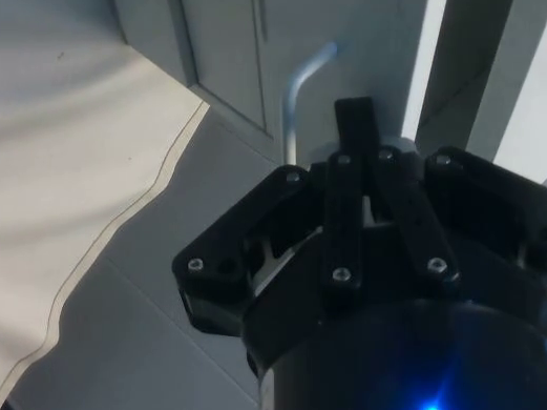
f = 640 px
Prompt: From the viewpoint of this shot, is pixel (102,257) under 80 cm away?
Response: nope

